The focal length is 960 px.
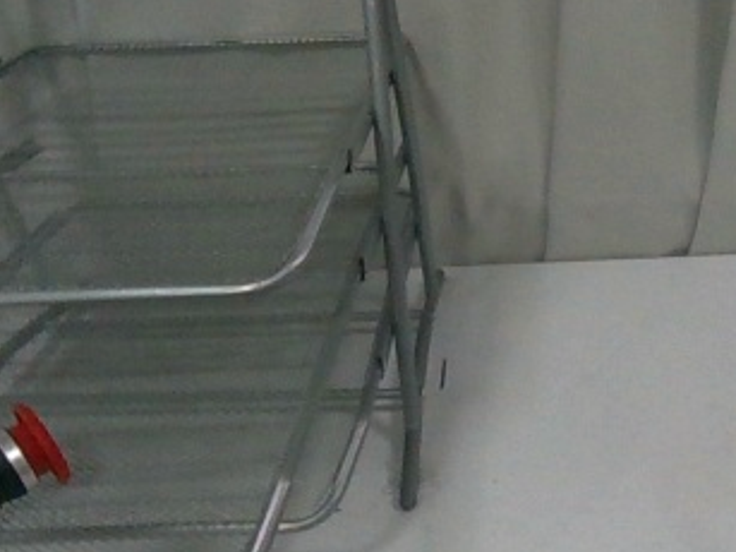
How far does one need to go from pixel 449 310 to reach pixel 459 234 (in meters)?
0.075

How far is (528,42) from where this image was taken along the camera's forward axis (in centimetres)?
68.1

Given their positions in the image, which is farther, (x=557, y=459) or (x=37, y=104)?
(x=37, y=104)

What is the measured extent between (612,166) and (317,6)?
243mm

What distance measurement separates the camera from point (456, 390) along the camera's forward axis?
619 mm

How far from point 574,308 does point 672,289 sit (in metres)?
0.080

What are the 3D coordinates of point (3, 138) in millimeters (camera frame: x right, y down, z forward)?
(-257, -97, 740)

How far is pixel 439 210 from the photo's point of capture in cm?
75.3

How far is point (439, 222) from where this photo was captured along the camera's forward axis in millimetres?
759

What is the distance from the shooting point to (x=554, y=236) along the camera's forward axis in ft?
2.490

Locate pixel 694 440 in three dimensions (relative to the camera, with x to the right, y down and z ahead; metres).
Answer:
(0.193, 0.097, 0.542)

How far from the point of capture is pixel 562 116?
0.697 meters

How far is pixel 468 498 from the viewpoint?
20.47 inches

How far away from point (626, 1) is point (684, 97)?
8.5cm

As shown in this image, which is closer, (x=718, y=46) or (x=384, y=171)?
(x=384, y=171)

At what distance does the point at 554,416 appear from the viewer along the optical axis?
581 millimetres

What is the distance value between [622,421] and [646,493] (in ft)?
0.229

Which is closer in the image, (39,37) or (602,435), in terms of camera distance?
(602,435)

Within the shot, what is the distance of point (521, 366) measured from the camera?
0.637 metres

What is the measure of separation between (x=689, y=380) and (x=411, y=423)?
0.629 ft

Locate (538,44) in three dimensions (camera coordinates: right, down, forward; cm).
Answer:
(12.2, -16.4, 68.1)
